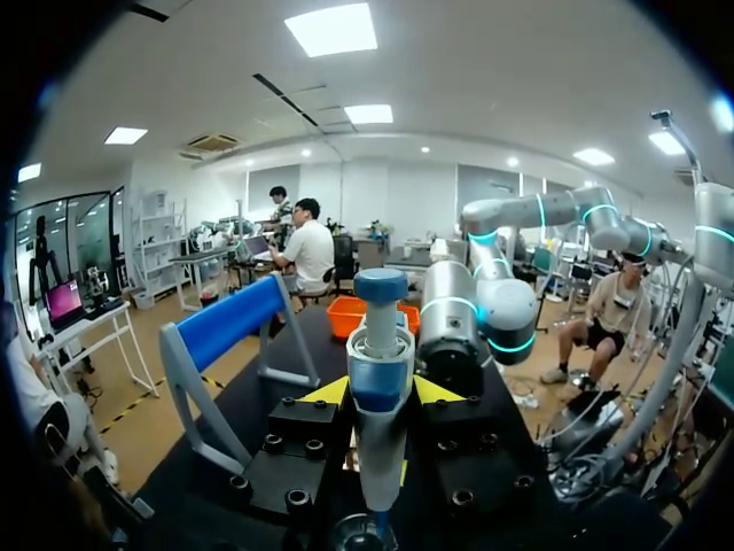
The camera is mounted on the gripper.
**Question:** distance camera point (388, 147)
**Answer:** That's 160.1 in.

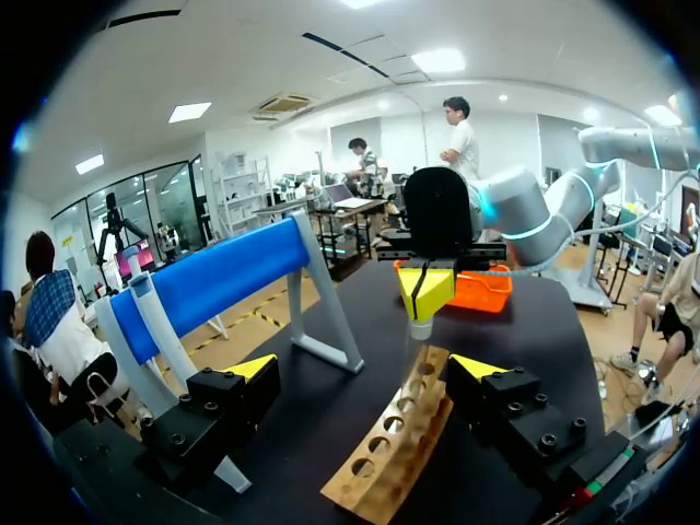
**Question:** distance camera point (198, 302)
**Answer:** That's 7.8 in.

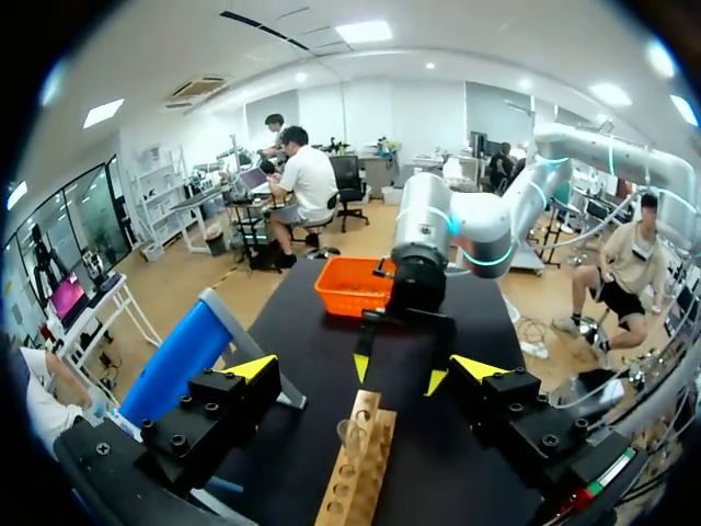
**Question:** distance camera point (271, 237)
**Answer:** That's 94.6 in.

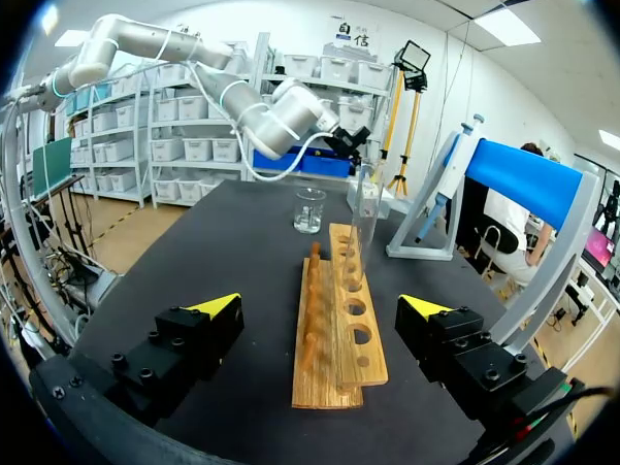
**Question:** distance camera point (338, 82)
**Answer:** That's 58.3 in.

